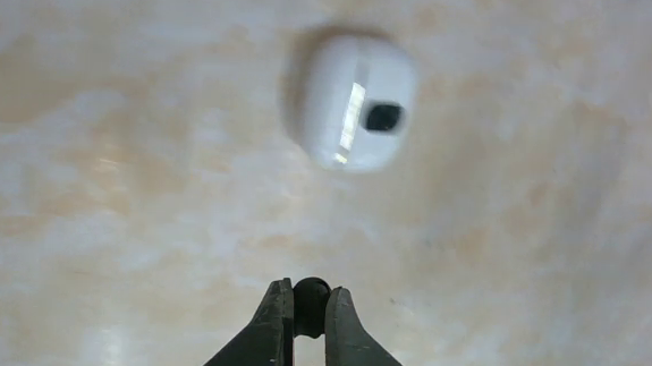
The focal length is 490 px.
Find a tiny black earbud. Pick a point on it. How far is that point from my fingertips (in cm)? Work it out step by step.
Where the fingertips would meet: at (309, 298), depth ≈ 14.9 cm
Tiny black earbud: at (311, 304), depth ≈ 14.5 cm
Ahead = object depth - fingertip depth = 14.5 - 14.9 = -0.4 cm
Right of the fingertips ≈ 0.0 cm
Down from the fingertips ≈ 0.1 cm
Distance = √(ahead² + right² + down²) = √((-0.4)² + 0.0² + 0.1²) = 0.4 cm
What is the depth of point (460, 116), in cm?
23.5
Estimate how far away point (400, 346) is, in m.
0.308
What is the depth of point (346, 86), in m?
0.183
